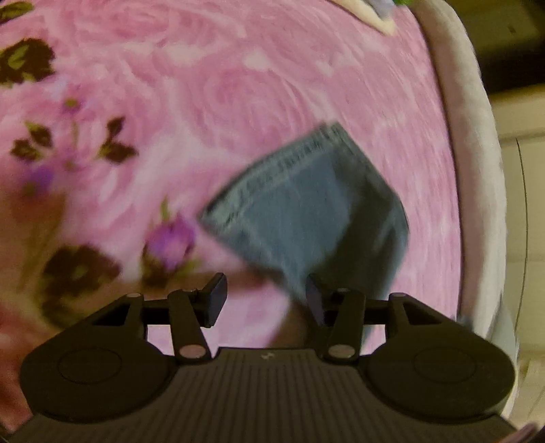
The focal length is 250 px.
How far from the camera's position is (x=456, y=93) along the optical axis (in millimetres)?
431

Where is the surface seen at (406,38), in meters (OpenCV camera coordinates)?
(0.305, -0.393, 0.392)

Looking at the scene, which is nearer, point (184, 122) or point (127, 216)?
point (127, 216)

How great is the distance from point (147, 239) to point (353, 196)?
0.606 ft

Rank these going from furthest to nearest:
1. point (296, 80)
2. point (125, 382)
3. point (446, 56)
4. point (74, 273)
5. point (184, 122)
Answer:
point (446, 56), point (296, 80), point (184, 122), point (74, 273), point (125, 382)

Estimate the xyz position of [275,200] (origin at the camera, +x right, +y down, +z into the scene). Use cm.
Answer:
(0.6, -1.2, 18.0)

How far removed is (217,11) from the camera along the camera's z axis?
0.500 feet

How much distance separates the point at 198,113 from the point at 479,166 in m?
0.613

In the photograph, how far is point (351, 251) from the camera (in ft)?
0.741

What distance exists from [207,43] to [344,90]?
6.27 inches

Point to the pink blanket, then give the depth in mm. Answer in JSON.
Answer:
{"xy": [238, 85], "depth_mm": 164}

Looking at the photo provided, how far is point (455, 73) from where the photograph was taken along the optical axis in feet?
1.372

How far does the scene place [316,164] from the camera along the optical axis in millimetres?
207

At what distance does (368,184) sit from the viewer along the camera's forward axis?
24.8cm

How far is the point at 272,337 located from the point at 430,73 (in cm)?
64.3

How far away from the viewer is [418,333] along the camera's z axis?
2.41 inches

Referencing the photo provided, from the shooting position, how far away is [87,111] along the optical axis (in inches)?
4.10

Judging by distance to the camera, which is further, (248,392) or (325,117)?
(325,117)
